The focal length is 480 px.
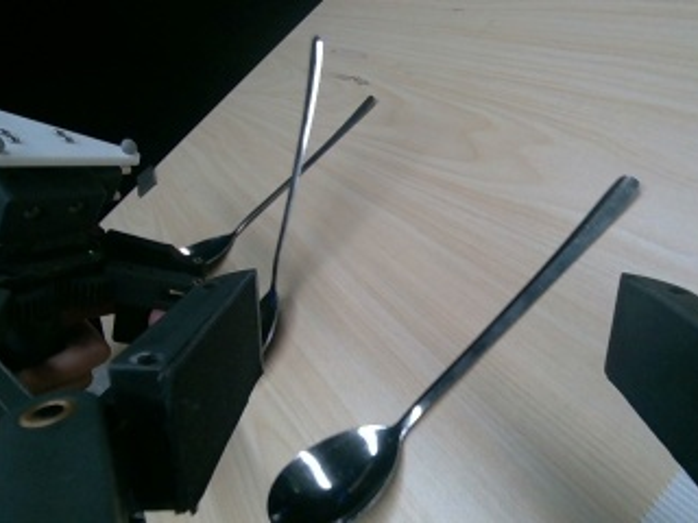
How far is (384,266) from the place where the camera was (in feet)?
0.760

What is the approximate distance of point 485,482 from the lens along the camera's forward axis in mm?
150

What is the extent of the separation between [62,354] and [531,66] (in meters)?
0.295

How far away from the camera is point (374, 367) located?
202 millimetres

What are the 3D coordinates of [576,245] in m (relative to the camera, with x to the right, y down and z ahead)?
(0.089, -0.006, 0.177)

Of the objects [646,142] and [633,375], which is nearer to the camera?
[633,375]

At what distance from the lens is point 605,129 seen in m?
0.200

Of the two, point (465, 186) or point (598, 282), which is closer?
point (598, 282)

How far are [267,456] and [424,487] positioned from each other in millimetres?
77

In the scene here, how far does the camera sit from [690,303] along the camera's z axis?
0.244 feet

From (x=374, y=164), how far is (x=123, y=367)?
23.7 cm

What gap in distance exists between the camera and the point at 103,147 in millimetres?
231

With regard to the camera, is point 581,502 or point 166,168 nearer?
point 581,502

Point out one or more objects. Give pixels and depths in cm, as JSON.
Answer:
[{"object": "white plate", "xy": [25, 136], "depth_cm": 21.3}]

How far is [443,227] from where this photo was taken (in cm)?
22.4

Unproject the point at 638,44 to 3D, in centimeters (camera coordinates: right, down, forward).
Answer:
(14.0, -10.5, 21.7)

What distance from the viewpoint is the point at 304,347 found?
0.763 ft

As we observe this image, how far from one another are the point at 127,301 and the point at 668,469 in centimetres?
24.4
